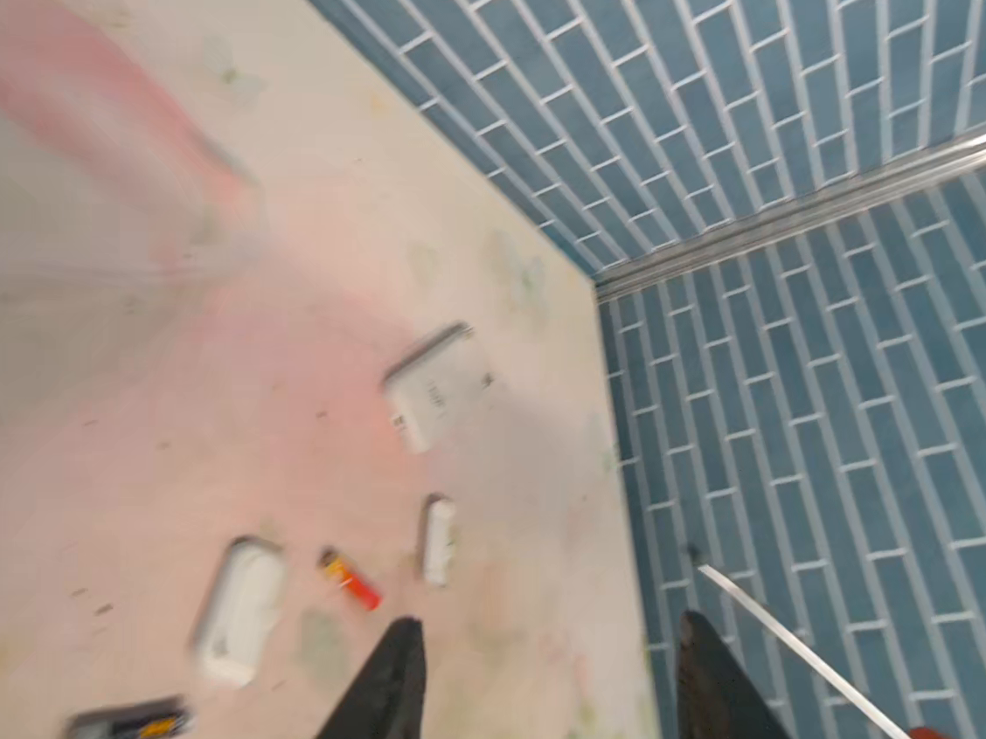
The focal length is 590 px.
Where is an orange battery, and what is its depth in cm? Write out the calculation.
Pixel: (336, 567)
Endpoints: (322, 553), (376, 607)
Size in pixels = √((376 − 322)² + (607 − 553)²) = 76 px
Actual size ≈ 4.5 cm
Distance from the camera = focal length × actual size / size in pixels = 590 × 4.5 / 76 = 34.9 cm
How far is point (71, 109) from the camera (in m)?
0.279
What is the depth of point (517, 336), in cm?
62.2
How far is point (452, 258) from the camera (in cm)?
54.5
